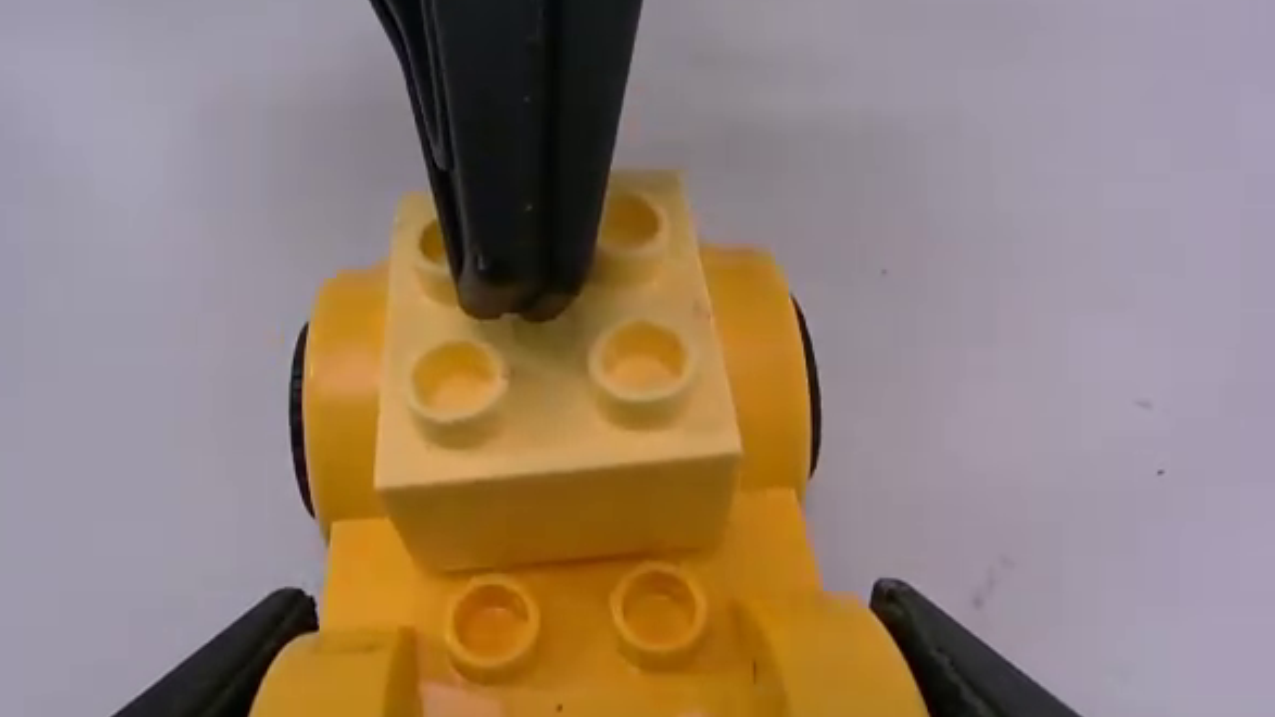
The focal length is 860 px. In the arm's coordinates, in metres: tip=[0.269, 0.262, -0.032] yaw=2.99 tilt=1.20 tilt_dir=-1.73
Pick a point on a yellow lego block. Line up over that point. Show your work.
Yellow lego block: at (572, 437)
Spot straight below the gripper: (588, 635)
Offset right in the picture ≈ -0.002 m
Offset up in the picture ≈ 0.006 m
Picture right, in the arm's axes = (cos(yaw), sin(yaw)) = (cos(2.99), sin(2.99)) = (-0.989, 0.151)
Picture up, in the arm's axes = (-sin(yaw), cos(yaw)) = (-0.151, -0.989)
Move = offset right * picture right + offset up * picture up = -0.002 * (-0.989, 0.151) + 0.006 * (-0.151, -0.989) = (0.001, -0.006) m
Target = tip + move = (0.269, 0.262) + (0.001, -0.006) = (0.270, 0.256) m
Length of the move = sqrt(0.001^2 + (-0.006)^2) = 0.006 m
Already lined up (within 0.02 m)? 0.006 < 0.02, so yes
